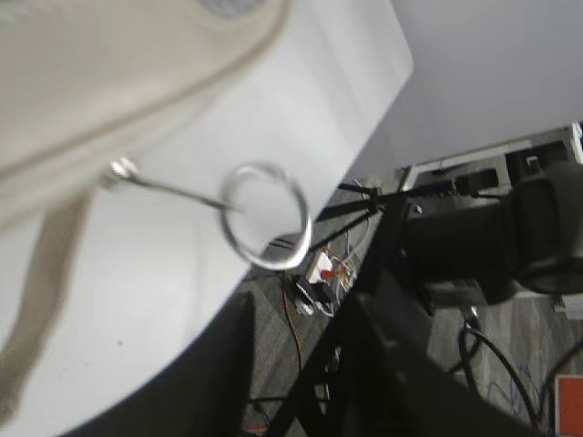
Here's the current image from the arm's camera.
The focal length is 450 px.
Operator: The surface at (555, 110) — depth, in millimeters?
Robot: 669 millimeters from the camera.
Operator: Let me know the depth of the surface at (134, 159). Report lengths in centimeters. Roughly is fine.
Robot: Close to 25 centimeters.
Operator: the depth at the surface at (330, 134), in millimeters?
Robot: Somewhere near 436 millimeters.
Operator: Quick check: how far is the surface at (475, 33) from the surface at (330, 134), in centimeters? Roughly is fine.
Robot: It's about 34 centimeters.
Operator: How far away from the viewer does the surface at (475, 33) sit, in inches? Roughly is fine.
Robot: 25 inches.
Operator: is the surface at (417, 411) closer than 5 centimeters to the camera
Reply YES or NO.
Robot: NO
